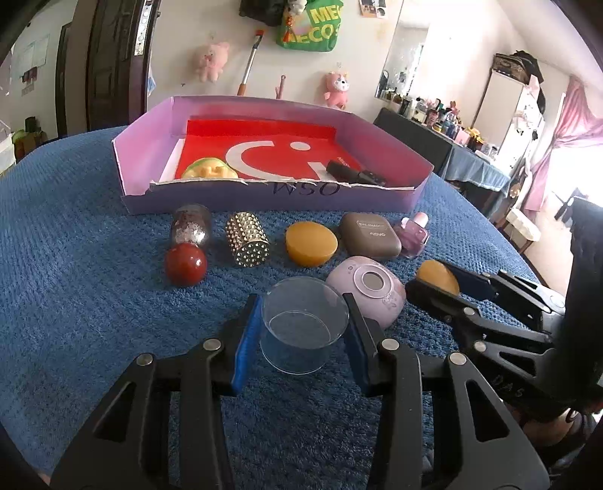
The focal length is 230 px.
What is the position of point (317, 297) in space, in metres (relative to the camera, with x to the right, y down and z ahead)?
(0.008, 0.026, 0.104)

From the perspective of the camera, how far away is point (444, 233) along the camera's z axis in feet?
0.82

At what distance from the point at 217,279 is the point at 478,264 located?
0.919 feet

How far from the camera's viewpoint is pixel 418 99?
1312 mm

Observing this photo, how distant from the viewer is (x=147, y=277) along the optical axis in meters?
0.13

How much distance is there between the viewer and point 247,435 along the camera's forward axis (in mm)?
76

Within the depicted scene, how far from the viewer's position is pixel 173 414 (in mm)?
72

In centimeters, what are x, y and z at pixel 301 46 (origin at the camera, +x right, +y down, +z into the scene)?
(1.3, -101.4, 90.6)

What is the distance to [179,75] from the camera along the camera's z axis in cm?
89.7

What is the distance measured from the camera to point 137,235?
0.488ft

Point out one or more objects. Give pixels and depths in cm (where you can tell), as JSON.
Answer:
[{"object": "dark tube", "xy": [352, 172], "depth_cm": 27.2}, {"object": "blue textured cloth", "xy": [94, 302]}, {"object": "clear cup", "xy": [302, 324]}, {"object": "yellow-green toy", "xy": [209, 170], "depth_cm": 16.1}, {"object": "shallow purple box", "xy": [264, 196], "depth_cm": 18.3}]

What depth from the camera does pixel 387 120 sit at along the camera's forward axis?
1344 millimetres

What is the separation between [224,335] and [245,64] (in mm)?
1351

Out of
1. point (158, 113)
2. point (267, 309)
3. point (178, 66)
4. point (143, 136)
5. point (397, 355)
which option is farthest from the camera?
point (178, 66)

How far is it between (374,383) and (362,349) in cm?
1.5

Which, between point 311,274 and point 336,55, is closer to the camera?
point 311,274

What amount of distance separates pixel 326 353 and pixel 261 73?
1.37 meters

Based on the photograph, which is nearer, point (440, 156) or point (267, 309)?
point (267, 309)
